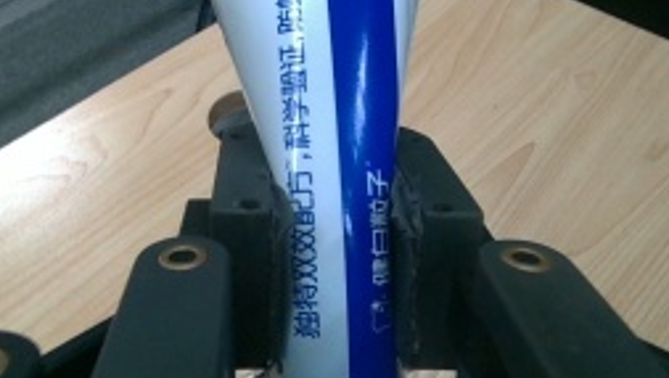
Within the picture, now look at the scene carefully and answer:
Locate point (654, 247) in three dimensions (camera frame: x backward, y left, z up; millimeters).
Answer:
(-301, -159, -29)

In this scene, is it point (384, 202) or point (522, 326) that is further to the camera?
point (384, 202)

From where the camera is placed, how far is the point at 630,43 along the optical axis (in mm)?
404

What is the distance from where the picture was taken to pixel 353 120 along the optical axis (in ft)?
0.293

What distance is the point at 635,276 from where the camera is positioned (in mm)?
289

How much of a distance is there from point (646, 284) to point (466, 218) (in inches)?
9.67

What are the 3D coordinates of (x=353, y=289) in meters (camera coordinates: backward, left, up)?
(-0.088, -0.003, -0.015)

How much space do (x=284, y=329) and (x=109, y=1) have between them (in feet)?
4.968

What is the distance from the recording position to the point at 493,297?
72mm

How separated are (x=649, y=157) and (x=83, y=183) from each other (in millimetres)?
317

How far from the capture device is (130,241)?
28.2cm

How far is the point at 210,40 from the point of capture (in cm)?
38.4

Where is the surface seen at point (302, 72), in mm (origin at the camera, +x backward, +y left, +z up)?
(-88, 5, 18)

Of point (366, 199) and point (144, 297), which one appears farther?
point (366, 199)

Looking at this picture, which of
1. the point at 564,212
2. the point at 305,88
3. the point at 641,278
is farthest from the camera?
the point at 564,212

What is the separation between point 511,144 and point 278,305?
0.918 ft

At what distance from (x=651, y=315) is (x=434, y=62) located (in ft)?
0.633

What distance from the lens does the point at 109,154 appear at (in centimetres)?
31.6

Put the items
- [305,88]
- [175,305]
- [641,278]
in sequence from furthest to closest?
[641,278], [305,88], [175,305]

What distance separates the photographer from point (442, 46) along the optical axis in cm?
39.2

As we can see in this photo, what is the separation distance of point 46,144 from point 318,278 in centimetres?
28.6

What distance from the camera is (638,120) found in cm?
35.8

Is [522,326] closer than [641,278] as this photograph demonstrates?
Yes
